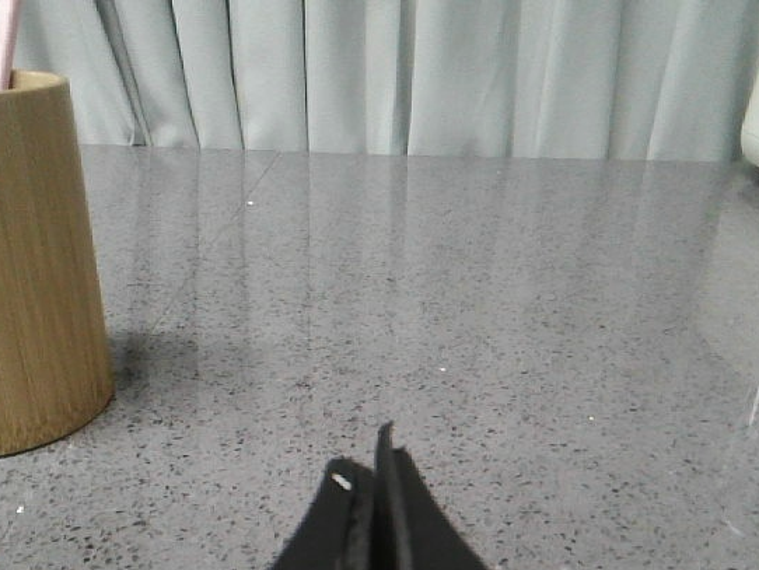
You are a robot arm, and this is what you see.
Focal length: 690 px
[request] What lateral offset separates the pink chopstick at (3, 27) from the gripper's fingertips (m)? Just the number. Positive means right.
[reply] -0.140
[request] From the tips of the fingers, how far forward along the approach axis is the pink chopstick at (3, 27) (m)? Just the number.
[reply] 0.189
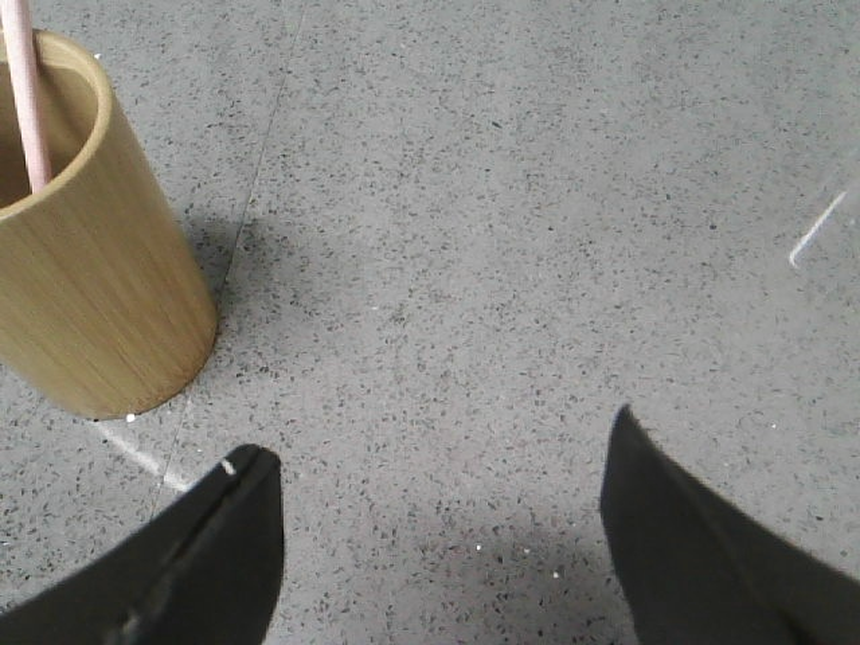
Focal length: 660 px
[request] What lateral offset separates the pink chopstick at (19, 54) from the gripper's fingertips (m)? Just the number. Positive means right.
[reply] -0.126
[request] From the tips of the fingers, how far forward along the approach axis is the pink chopstick at (19, 54) (m)? Just the number.
[reply] 0.115
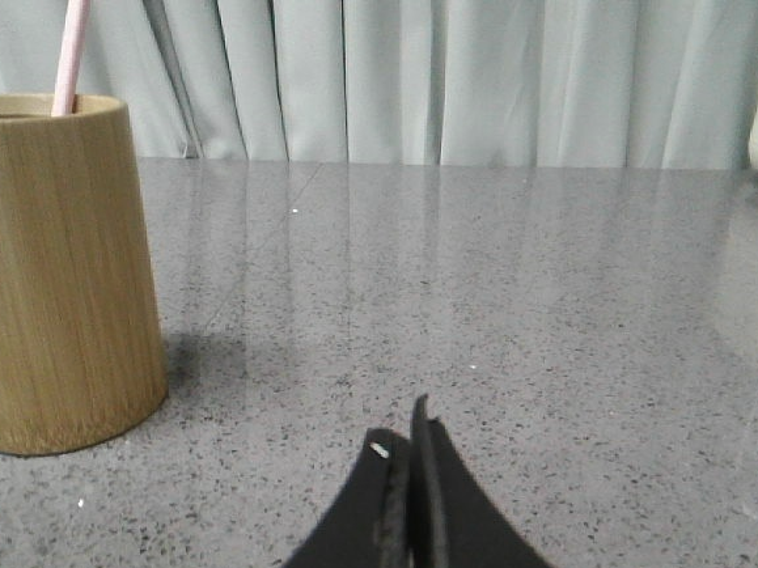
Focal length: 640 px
[request] What lateral offset separates the pink chopstick at (68, 45) from the gripper's fingertips (m)? Just the number. Positive means right.
[reply] -0.141
[request] From the tips of the fingers, how far forward along the approach axis is the pink chopstick at (68, 45) (m)? Just the number.
[reply] 0.193
